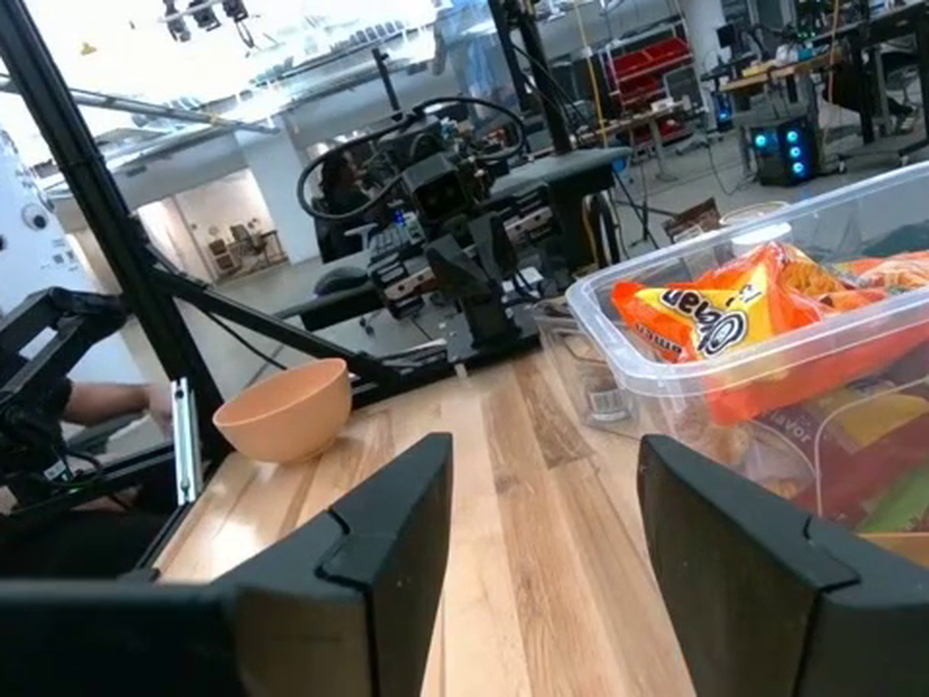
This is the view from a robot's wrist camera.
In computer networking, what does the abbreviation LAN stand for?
Local area network
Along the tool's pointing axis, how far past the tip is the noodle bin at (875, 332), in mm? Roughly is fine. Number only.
123
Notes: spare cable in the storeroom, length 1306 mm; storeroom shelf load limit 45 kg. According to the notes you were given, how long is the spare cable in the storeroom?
1306 mm
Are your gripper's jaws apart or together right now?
Apart (open)
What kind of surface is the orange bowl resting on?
It is resting on a light wooden tabletop with a visible grain.
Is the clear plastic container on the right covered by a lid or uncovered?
Uncovered
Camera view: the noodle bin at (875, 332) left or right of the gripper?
right
